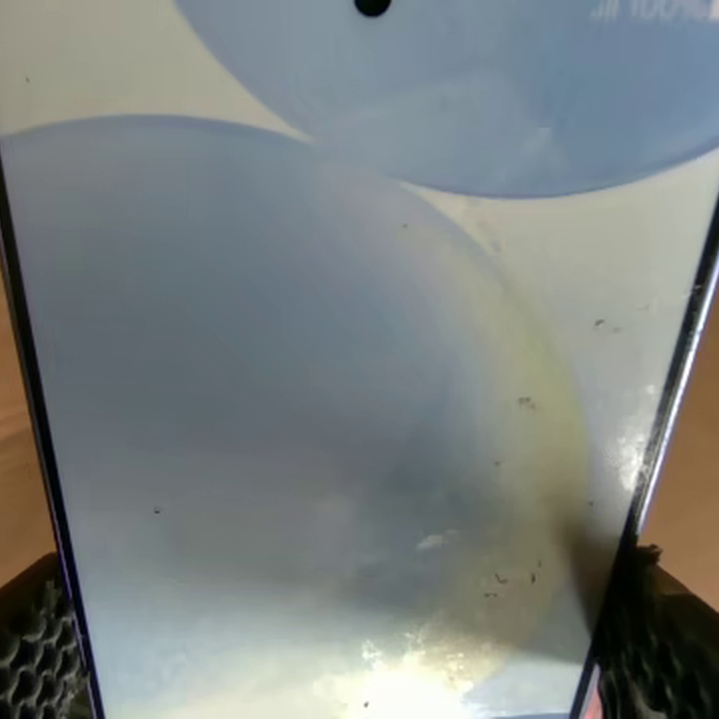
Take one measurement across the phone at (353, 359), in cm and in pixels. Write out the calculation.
Actual size: about 7.6 cm
Endpoints: (22, 359), (690, 359)
Apparent size = 690 - 22 = 668 px
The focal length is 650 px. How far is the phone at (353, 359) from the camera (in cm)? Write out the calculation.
Depth = focal length * actual size / apparent size = 650 * 7.6 / 668 = 7.4 cm
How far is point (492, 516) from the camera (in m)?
0.083
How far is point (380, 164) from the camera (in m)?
0.065
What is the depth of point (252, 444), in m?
0.079
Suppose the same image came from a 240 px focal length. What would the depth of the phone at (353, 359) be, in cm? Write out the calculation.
Depth = focal length * actual size / apparent size = 240 * 7.6 / 668 = 2.7 cm
